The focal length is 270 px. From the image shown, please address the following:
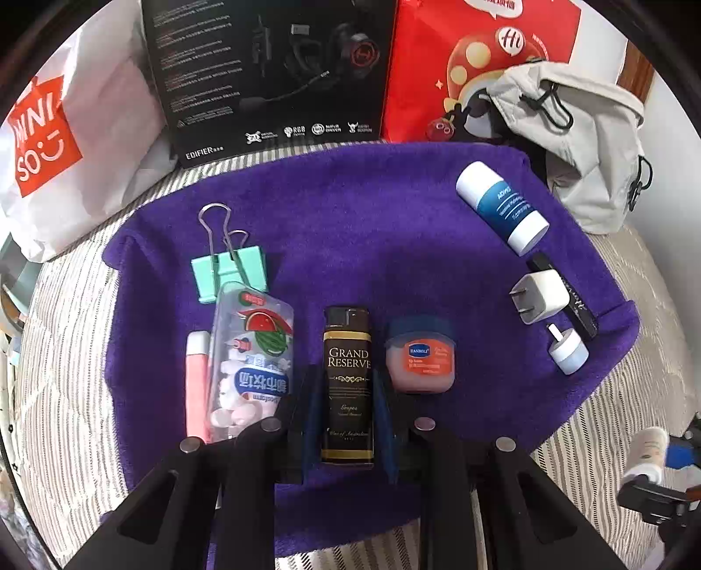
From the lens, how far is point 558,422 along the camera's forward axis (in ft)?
0.356

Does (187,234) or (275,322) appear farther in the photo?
(187,234)

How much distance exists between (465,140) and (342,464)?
0.308m

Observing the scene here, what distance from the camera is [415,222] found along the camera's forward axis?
18.0 centimetres

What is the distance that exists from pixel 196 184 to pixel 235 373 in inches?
5.25

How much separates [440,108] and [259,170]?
0.184 metres

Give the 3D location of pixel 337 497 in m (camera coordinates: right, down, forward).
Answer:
(-0.004, 0.088, 0.099)

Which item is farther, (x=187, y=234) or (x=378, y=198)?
(x=378, y=198)

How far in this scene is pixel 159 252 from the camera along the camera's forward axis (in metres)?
0.140

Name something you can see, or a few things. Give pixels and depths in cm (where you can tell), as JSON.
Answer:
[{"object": "small white cap", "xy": [568, 351], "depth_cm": 11.9}, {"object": "small orange-label jar", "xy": [421, 355], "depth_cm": 11.6}, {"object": "purple towel", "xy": [351, 219], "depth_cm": 17.7}, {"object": "pink tube", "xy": [197, 382], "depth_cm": 10.9}, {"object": "black stick", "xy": [583, 316]}, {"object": "candy pack", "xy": [252, 364], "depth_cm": 9.7}]

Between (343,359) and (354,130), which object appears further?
(354,130)

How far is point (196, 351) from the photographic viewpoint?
115 millimetres

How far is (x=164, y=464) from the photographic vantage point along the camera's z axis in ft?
0.178

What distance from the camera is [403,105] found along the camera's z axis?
20.3 centimetres

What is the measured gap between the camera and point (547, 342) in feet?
0.463

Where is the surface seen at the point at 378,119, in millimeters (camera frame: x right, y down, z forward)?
(33, -186, 224)

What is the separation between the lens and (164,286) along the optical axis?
13.9cm
